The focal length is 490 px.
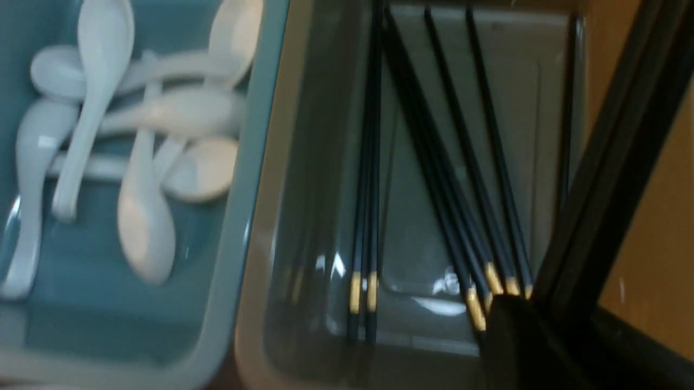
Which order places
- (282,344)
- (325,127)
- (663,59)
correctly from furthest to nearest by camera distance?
1. (325,127)
2. (282,344)
3. (663,59)

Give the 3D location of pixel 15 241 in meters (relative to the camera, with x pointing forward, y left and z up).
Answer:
(0.344, 0.238, -0.026)

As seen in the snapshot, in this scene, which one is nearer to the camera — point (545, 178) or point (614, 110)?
point (614, 110)

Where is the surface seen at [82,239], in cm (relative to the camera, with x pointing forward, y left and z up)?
(34.1, 18.9, -2.5)

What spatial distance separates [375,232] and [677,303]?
171 millimetres

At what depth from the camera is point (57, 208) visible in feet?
1.066

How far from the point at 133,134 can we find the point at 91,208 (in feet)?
0.195

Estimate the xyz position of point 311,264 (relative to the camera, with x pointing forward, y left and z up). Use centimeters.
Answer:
(29.6, 2.8, -3.7)

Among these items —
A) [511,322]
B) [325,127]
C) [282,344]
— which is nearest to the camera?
[511,322]

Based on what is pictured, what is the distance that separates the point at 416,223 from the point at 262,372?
0.147 metres

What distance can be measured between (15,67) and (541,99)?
1.232 feet

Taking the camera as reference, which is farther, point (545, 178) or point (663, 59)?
point (545, 178)

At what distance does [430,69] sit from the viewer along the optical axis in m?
0.363

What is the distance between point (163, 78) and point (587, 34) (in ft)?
1.005

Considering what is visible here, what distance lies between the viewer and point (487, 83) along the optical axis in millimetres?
355

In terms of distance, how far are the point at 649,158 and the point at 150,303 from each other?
0.316 meters

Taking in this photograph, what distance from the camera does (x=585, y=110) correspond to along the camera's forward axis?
1.123 feet

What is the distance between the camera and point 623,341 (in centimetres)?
9.1

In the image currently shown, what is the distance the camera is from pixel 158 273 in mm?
318

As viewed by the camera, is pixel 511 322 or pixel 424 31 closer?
pixel 511 322

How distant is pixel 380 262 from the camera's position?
328 millimetres

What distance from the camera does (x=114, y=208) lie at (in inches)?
13.57

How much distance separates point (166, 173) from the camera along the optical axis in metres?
0.335
